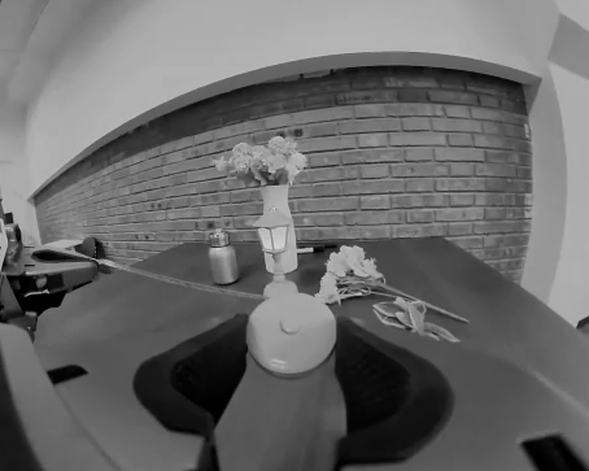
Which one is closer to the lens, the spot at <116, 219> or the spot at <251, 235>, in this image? Between the spot at <251, 235> and the spot at <116, 219>, the nearer to the camera turns out to be the spot at <251, 235>.
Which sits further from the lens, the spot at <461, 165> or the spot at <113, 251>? From the camera's viewpoint, the farther of the spot at <113, 251> and the spot at <461, 165> is the spot at <113, 251>.
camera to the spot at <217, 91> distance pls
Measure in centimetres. The camera sees the spot at <217, 91> at a depth of 65.1 centimetres.
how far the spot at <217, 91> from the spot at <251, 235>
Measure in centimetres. The distance of the spot at <217, 91> from the spot at <251, 235> is about 63.0 centimetres.
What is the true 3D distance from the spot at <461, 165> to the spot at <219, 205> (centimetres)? In the real scene, the spot at <461, 165> and the spot at <219, 205> are separated by 100.7 centimetres, point to point.
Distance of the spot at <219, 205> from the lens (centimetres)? Relative to the camera, the spot at <219, 205> sits at a depth of 83.8 centimetres.
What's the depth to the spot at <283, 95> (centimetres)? The distance between the lens and the spot at <283, 95> is 66.3 centimetres.
